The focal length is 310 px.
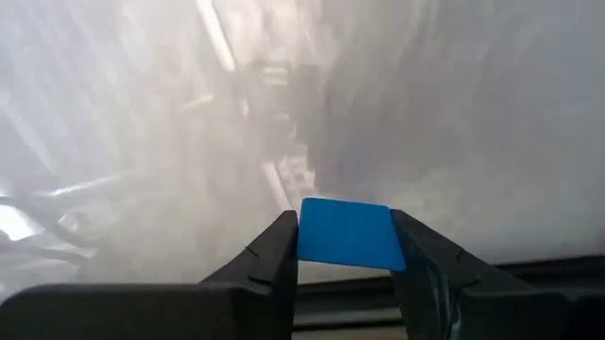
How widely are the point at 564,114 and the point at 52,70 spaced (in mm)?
193

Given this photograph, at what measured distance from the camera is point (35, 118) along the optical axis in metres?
0.134

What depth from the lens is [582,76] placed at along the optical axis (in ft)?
0.320

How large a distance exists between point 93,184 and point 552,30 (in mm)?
193

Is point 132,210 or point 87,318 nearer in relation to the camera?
point 87,318

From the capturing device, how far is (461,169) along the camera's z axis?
118 mm

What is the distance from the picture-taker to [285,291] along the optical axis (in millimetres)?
76

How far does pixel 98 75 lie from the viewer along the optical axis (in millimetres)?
121

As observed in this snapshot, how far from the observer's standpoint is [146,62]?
0.380 ft

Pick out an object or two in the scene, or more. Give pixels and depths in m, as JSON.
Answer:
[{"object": "blue block", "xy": [347, 232], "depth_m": 0.092}]

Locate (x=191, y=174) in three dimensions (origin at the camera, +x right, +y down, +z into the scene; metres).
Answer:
(-0.051, 0.000, 0.136)

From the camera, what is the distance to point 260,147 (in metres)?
0.126

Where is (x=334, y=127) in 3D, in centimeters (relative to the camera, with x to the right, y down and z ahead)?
(1.1, -1.8, 11.7)

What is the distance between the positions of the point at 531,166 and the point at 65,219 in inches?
8.60

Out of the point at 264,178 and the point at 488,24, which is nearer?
the point at 488,24

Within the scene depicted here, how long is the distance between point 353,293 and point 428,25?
0.115 metres

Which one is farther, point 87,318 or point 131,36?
point 131,36

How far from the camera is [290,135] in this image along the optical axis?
0.121 m
